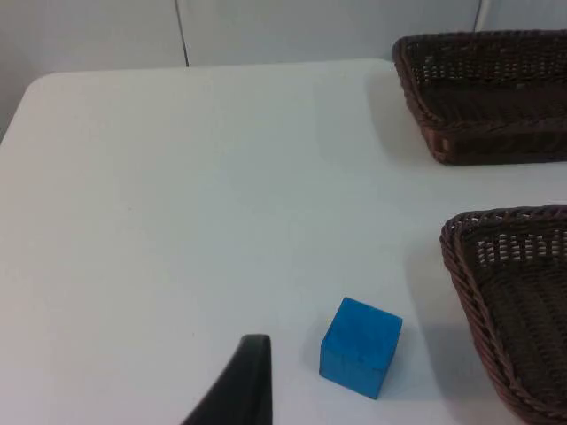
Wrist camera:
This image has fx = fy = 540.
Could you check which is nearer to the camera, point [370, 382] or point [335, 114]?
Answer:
point [370, 382]
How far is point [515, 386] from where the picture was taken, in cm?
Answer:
36.3 centimeters
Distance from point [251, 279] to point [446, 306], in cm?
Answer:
17.8 centimeters
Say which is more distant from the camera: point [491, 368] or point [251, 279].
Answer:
point [251, 279]
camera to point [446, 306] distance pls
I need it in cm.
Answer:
48.2 centimeters
